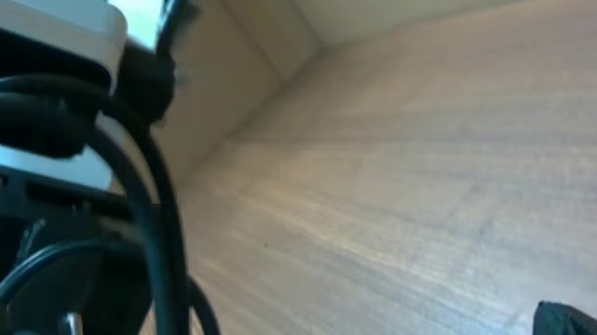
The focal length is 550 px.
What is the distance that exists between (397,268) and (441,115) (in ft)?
0.643

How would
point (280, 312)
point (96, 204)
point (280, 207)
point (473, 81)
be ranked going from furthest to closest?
1. point (280, 207)
2. point (473, 81)
3. point (280, 312)
4. point (96, 204)

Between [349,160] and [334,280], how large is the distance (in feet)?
0.588

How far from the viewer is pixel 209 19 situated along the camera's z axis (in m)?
0.938

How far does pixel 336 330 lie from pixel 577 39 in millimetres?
338

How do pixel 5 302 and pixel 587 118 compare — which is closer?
pixel 5 302

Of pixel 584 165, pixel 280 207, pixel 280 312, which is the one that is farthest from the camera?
pixel 280 207

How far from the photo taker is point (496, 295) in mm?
342

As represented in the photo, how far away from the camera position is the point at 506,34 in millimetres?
593

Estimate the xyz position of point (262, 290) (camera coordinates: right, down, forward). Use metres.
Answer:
(-0.034, 0.113, 0.513)

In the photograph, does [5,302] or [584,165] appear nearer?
[5,302]

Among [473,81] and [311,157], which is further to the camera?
[311,157]

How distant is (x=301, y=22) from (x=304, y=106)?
243 millimetres

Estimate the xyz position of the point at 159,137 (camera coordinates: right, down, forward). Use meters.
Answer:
(-0.238, -0.052, 0.924)

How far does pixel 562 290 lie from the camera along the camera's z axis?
31.5 centimetres

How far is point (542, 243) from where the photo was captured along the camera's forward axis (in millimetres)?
349

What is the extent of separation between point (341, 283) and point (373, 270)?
1.19 inches

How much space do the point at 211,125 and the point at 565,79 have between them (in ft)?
2.035

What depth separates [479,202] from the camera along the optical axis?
0.414 m

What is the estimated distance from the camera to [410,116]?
23.18 inches

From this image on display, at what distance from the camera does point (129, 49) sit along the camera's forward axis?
13.8 cm

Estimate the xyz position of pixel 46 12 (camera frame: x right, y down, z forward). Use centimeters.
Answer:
(-5.7, -3.5, 11.9)

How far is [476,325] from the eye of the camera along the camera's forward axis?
33.4cm
